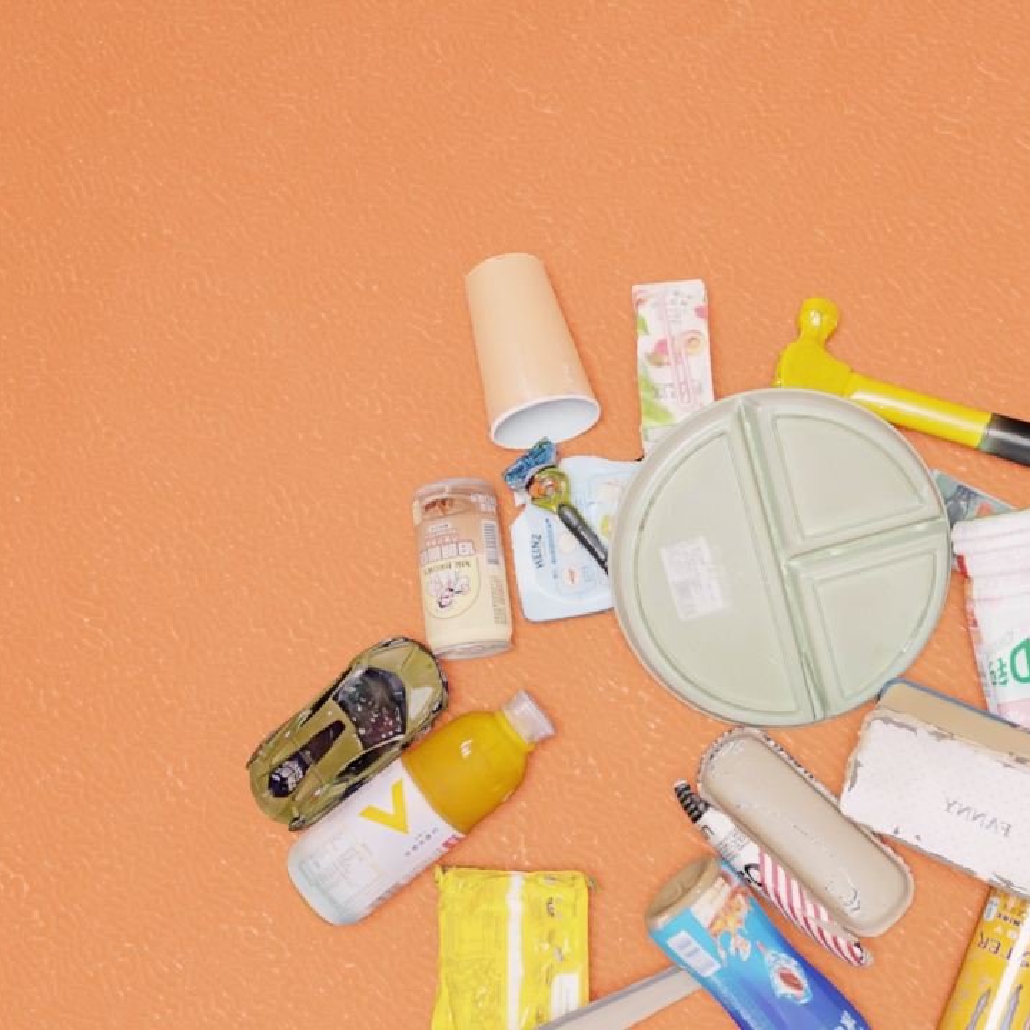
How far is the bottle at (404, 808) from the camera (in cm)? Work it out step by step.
Endpoints: (304, 900), (544, 711)
Real size ≈ 19.9 cm
Size in pixels = √((544 - 304)² + (900 - 711)²) = 305 px
Focal length ≈ 1310 px
Distance from the camera = focal length · real size / size in pixels = 1310 · 19.9 / 305 = 85.5 cm
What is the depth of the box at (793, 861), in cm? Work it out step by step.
Endpoints: (702, 756), (887, 930)
Real size ≈ 16.2 cm
Size in pixels = √((887 - 702)² + (930 - 756)²) = 254 px
Distance from the camera = focal length · real size / size in pixels = 1310 · 16.2 / 254 = 83.6 cm
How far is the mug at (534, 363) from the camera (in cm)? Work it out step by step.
Endpoints: (513, 252), (551, 441)
Real size ≈ 13.5 cm
Size in pixels = √((551 - 513)² + (441 - 252)²) = 193 px
Distance from the camera = focal length · real size / size in pixels = 1310 · 13.5 / 193 = 91.6 cm
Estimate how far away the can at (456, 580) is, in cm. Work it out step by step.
Endpoints: (451, 478), (471, 659)
Real size ≈ 12.4 cm
Size in pixels = √((471 - 451)² + (659 - 478)²) = 182 px
Distance from the camera = focal length · real size / size in pixels = 1310 · 12.4 / 182 = 89.3 cm
